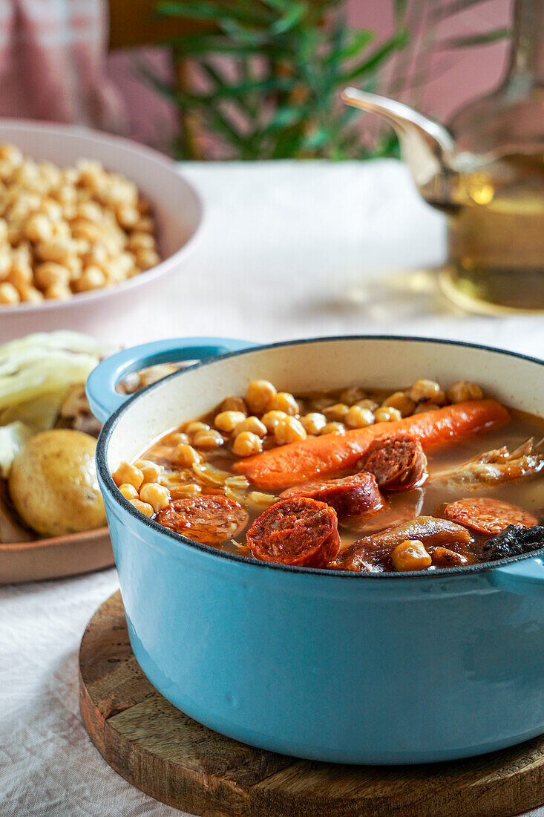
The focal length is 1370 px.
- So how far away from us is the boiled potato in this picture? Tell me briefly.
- Roughly 27.9 in from the viewpoint.
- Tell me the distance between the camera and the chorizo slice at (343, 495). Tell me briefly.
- 24.0 in, roughly.
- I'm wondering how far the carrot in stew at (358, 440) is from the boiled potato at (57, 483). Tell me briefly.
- Close to 6.2 in.
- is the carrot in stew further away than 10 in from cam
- yep
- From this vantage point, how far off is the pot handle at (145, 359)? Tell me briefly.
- 27.0 in or so.
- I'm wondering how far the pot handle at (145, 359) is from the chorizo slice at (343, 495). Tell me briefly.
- They're about 5.4 in apart.
